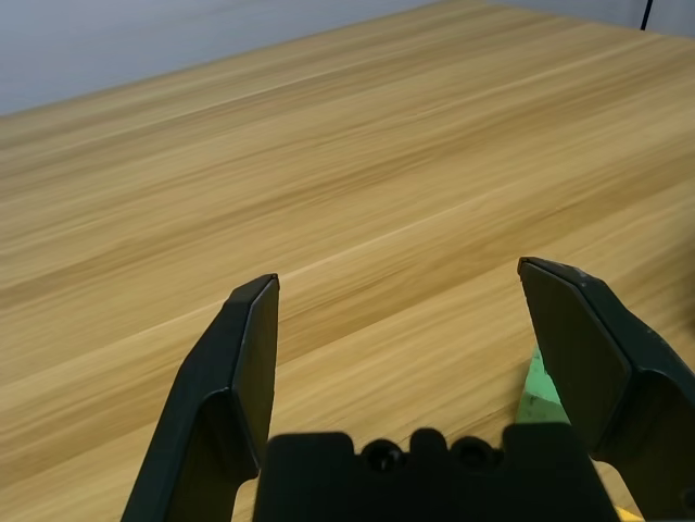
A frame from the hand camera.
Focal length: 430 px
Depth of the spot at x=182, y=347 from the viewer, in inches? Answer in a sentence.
The camera is separated from the spot at x=182, y=347 by 11.6 inches.
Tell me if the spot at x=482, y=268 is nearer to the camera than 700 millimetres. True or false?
True.
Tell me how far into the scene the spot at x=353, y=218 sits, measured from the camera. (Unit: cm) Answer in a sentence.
From where the picture was taken, the spot at x=353, y=218 is about 39.0 centimetres away.
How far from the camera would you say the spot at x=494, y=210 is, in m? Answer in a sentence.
The camera is separated from the spot at x=494, y=210 by 0.375 metres.
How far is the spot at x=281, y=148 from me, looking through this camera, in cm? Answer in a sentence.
Seen from the camera, the spot at x=281, y=148 lies at a depth of 49.7 centimetres.
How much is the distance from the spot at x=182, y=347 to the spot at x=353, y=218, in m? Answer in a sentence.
Between the spot at x=182, y=347 and the spot at x=353, y=218, the distance is 0.181 metres.
